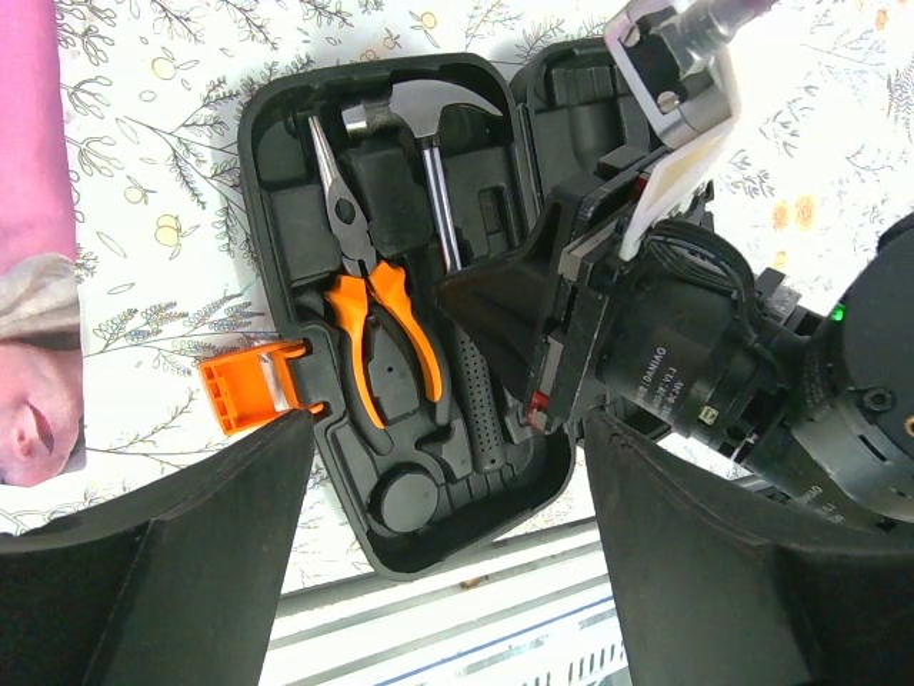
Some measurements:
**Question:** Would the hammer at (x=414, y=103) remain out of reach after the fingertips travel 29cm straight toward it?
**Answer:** no

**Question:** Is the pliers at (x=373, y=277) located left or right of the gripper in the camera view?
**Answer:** left

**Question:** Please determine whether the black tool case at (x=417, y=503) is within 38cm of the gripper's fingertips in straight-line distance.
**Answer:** yes

